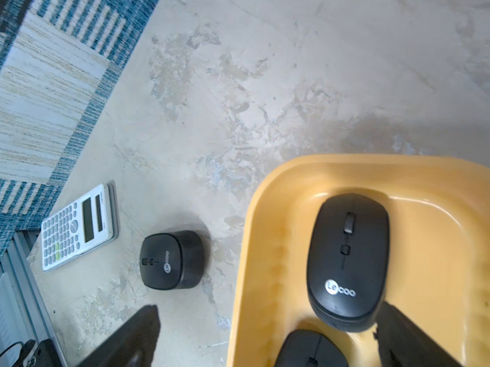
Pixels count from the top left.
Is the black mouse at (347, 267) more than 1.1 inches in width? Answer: yes
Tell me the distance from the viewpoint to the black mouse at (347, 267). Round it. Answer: approx. 7 inches
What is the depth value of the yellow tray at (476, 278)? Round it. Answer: approx. 6 inches
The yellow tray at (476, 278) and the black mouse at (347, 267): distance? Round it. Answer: approx. 3 inches
